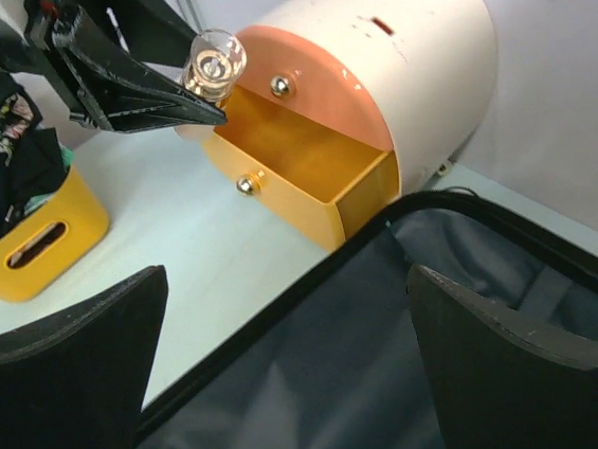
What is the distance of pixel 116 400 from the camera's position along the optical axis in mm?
105

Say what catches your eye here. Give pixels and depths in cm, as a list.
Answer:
- yellow tub [31,235]: 50.4 cm

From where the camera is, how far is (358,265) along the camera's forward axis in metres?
0.382

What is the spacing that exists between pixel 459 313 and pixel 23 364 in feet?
0.312

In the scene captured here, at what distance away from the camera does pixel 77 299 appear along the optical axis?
547mm

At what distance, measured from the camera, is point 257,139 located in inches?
19.77

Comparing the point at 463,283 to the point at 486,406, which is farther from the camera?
the point at 463,283

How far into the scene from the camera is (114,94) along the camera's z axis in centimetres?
26.1

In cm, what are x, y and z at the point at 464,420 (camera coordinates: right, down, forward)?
(4.1, 4.9, 10.3)

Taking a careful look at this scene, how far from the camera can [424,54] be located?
0.346 metres

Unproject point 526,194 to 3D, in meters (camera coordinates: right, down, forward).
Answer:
(0.268, -0.035, 0.490)

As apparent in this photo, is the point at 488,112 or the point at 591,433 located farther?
the point at 488,112

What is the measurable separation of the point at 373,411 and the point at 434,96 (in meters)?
0.284

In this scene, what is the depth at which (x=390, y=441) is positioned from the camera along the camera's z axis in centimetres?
35.5

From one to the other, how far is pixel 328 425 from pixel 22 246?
42.3cm

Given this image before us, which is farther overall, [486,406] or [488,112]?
[488,112]

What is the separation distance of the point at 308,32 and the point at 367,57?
5.4cm

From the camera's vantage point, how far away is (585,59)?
35.2cm
